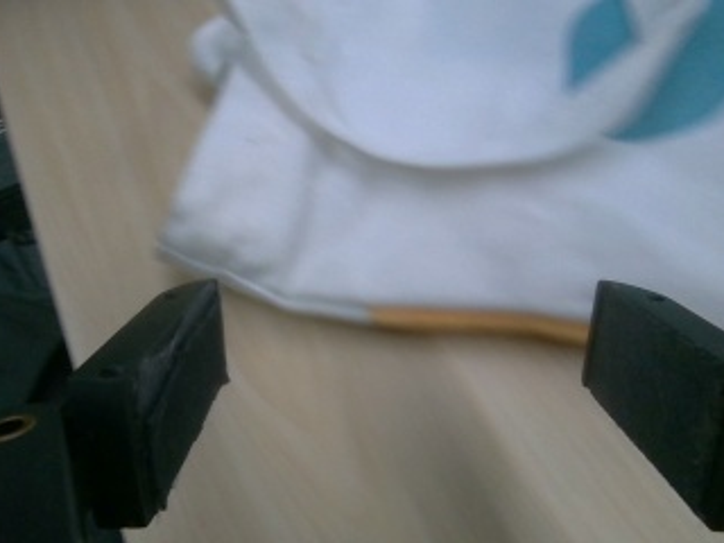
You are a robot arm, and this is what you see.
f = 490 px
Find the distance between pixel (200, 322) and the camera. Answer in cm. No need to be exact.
8

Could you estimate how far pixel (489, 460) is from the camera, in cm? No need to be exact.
15

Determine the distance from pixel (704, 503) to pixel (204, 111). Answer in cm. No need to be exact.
22

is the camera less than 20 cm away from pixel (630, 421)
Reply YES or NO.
YES.

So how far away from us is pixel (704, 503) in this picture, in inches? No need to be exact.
3

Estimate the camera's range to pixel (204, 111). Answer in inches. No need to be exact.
9

